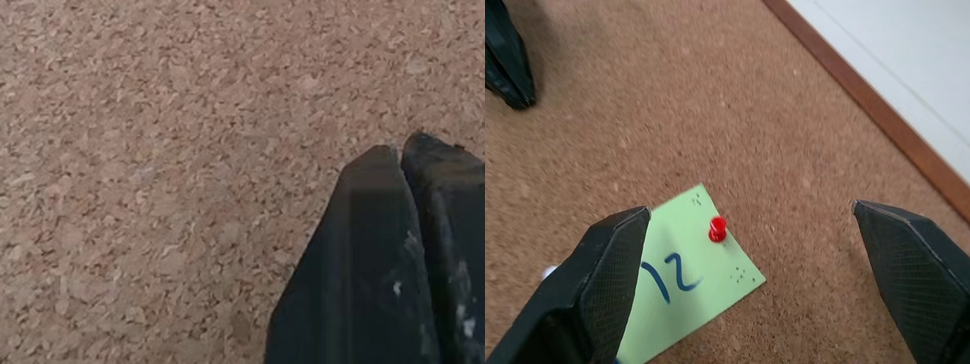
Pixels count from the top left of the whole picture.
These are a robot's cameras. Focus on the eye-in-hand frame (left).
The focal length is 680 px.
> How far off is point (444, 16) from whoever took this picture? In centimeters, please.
11.7 cm
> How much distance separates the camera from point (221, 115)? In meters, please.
0.114 m
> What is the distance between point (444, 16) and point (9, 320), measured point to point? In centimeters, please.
8.5 cm
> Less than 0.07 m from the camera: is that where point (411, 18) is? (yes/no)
no
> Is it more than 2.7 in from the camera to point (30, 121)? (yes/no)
yes
